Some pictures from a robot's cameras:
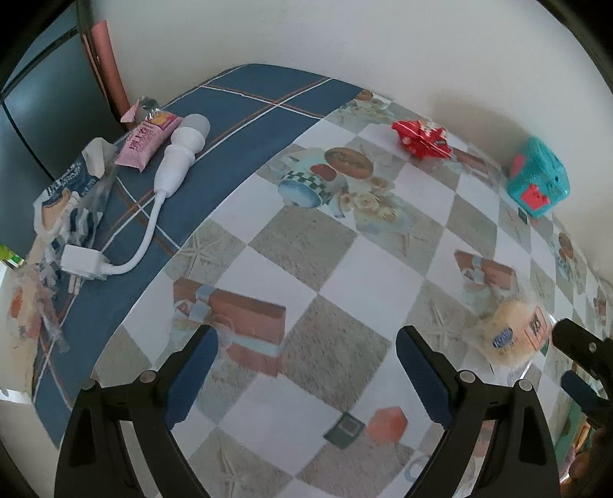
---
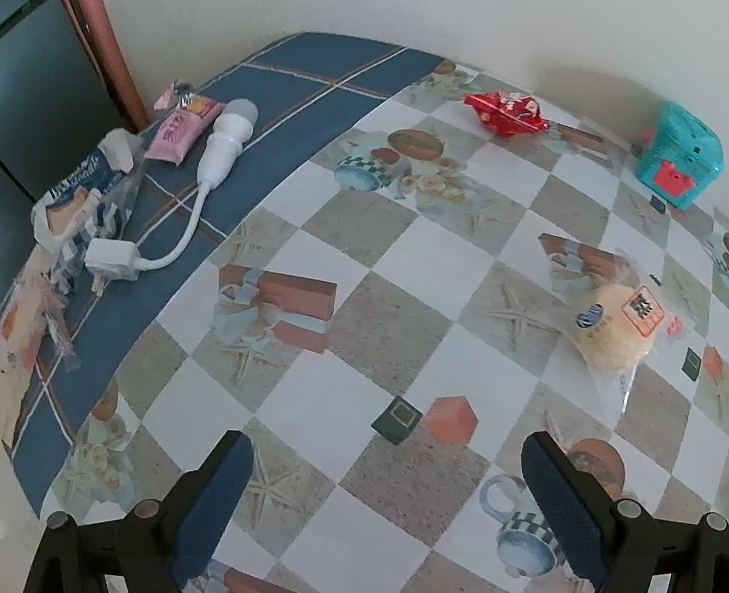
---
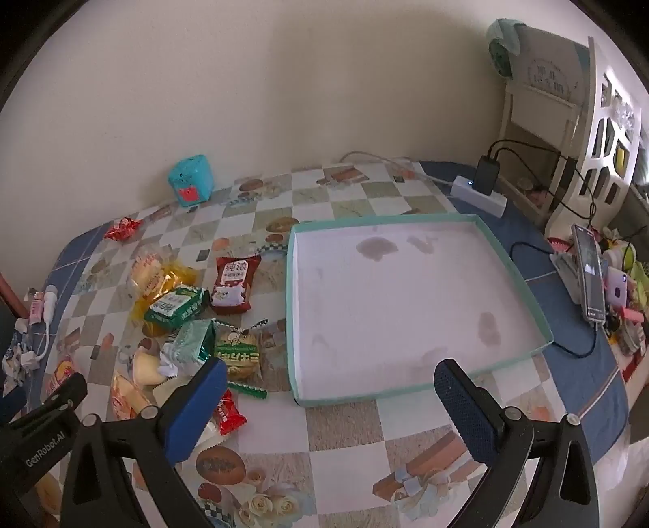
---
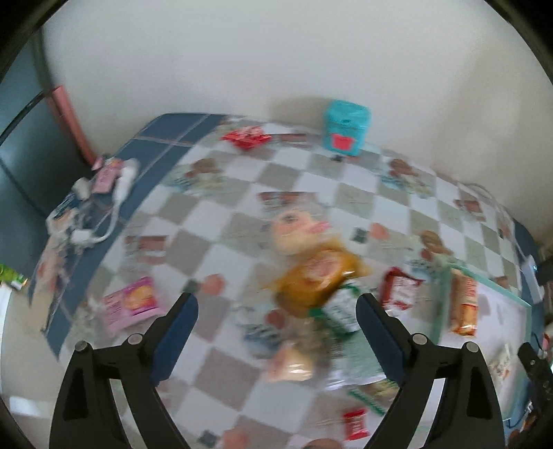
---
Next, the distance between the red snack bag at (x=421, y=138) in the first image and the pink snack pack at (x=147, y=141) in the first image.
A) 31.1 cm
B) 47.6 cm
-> A
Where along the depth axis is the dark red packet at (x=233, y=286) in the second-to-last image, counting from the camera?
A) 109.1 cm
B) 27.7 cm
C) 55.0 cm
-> B
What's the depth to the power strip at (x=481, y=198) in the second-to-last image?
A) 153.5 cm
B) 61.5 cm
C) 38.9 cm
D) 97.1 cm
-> C
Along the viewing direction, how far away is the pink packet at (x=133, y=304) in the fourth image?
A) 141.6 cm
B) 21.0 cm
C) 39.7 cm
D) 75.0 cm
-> B
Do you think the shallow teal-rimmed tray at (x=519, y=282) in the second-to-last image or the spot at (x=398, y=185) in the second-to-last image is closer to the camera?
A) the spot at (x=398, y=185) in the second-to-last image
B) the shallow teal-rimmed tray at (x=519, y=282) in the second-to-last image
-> B
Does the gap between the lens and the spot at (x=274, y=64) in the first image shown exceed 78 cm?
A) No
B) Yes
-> A
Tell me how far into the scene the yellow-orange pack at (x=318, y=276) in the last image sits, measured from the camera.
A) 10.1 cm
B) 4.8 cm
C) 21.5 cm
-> C
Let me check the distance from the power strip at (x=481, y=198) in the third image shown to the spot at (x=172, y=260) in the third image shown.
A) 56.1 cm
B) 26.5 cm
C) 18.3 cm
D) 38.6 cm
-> A
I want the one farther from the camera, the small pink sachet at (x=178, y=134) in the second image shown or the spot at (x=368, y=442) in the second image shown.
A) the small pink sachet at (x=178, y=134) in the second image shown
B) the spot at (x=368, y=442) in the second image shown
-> A
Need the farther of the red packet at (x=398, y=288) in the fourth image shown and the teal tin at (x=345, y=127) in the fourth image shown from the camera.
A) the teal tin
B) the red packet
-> A
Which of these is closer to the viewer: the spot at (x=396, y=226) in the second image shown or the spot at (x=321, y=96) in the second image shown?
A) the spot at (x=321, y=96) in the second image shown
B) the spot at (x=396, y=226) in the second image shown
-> B
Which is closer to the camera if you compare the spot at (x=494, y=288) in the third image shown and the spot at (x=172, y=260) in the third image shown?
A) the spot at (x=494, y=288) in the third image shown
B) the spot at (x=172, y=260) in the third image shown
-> A
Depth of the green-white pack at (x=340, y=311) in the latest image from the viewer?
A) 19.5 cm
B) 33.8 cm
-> A
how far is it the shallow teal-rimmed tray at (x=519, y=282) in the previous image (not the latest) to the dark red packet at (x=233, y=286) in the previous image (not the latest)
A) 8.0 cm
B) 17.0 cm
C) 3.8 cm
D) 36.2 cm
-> D
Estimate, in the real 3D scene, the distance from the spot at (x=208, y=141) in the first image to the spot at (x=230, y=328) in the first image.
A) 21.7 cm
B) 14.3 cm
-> A
